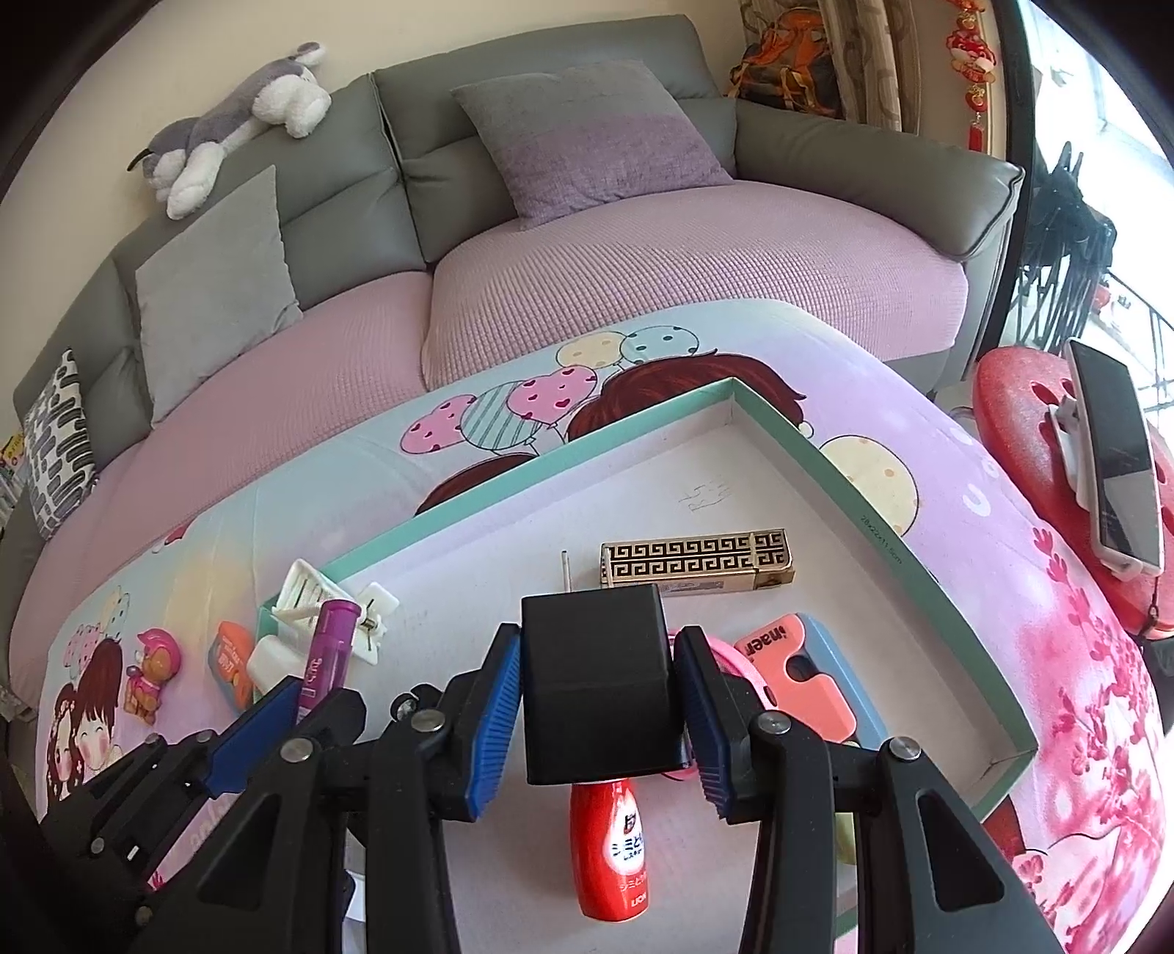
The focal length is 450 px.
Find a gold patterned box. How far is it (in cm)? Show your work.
Pixel: (698, 561)
Opposite edges: (599, 573), (792, 557)
Size in the image = sqrt((792 - 599)^2 + (573 - 557)^2) = 194 px
Actual size ≈ 8.1 cm
Depth = focal length * actual size / size in the image = 450 * 8.1 / 194 = 18.8 cm
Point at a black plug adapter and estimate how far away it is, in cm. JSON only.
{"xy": [599, 686], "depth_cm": 10.6}
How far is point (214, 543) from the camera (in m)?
0.289
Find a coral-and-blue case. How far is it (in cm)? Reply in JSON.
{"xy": [803, 660], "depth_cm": 14.3}
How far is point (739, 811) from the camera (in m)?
0.063
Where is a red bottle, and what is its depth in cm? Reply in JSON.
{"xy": [613, 851], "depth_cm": 10.3}
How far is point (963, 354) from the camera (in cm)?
61.2
